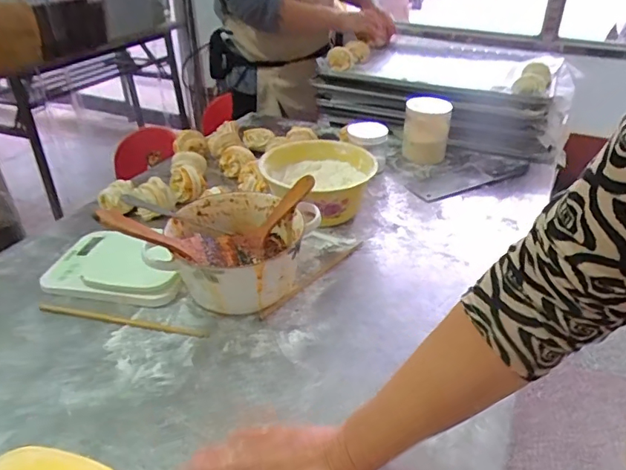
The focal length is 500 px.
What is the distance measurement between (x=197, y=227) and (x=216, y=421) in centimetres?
30.0

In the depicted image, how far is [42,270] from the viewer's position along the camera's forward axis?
789mm

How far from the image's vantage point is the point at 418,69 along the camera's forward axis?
4.495 ft

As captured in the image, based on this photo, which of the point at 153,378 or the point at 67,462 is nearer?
the point at 67,462

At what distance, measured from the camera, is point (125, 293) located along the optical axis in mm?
706

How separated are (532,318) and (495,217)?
55.2 centimetres

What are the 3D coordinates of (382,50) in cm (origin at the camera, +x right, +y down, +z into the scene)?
(21.0, -55.6, 149.6)

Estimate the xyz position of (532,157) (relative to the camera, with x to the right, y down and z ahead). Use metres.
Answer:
(0.511, -0.181, 1.131)

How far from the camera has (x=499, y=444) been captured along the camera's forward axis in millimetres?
514

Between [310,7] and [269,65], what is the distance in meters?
0.197

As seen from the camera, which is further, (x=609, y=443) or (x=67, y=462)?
(x=609, y=443)

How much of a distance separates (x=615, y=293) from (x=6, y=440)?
1.935 feet

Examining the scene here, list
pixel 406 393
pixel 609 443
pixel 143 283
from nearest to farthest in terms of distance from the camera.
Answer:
pixel 406 393 < pixel 143 283 < pixel 609 443

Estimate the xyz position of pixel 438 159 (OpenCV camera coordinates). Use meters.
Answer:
(0.280, -0.168, 1.093)

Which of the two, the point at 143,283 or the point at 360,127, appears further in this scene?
the point at 360,127

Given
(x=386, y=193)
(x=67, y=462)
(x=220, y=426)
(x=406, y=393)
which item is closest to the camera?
(x=406, y=393)

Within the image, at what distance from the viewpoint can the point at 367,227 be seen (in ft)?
2.830

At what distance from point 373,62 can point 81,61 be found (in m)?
1.647

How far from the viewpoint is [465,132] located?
1.092 meters

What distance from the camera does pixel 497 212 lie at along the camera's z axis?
35.92 inches

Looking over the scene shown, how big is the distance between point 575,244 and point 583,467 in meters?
1.269

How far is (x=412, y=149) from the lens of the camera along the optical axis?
1069 millimetres

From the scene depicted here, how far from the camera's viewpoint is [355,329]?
2.155 feet
